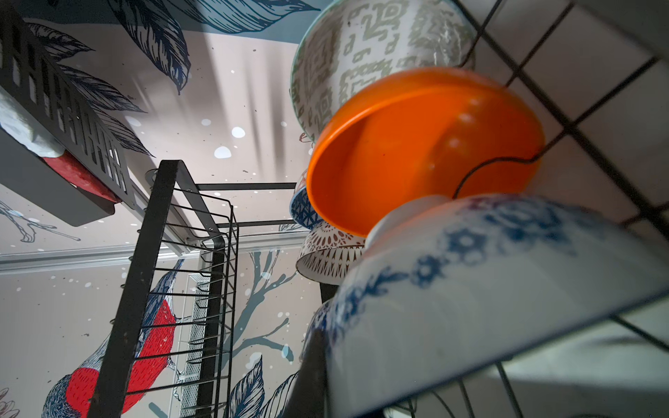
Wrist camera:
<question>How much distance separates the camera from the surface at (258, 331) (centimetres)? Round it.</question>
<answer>Looks like 65cm.</answer>
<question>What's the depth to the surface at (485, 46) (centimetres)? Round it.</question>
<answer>Roughly 13cm.</answer>
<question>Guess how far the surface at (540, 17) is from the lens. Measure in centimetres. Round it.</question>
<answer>About 10cm.</answer>
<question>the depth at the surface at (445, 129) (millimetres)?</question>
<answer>Its depth is about 119mm.</answer>
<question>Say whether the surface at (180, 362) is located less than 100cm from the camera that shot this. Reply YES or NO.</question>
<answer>YES</answer>
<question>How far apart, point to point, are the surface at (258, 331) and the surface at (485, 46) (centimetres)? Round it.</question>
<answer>I'd say 72cm.</answer>
